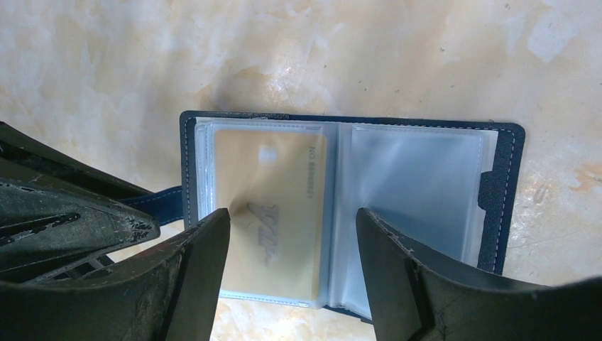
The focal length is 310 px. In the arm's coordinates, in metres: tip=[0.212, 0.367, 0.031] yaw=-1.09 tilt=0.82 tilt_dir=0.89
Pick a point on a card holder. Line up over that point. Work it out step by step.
Card holder: at (419, 170)
Spot straight below the gripper: (293, 214)
Offset right in the image ≈ 0.055 m
Offset up in the image ≈ 0.023 m
Image right, in the arm's axes = (cos(yaw), sin(yaw)) = (cos(-1.09), sin(-1.09)) = (0.462, -0.887)
Image up, in the arm's axes = (-sin(yaw), cos(yaw)) = (0.887, 0.462)
Move = offset right * image right + offset up * image up = 0.055 * (0.462, -0.887) + 0.023 * (0.887, 0.462) = (0.046, -0.038) m
New position = tip + move = (0.212, 0.367) + (0.046, -0.038) = (0.258, 0.329) m
Length of the move = sqrt(0.046^2 + (-0.038)^2) = 0.060 m
Lined up to begin with (within 0.02 m)? 0.060 >= 0.02, so no
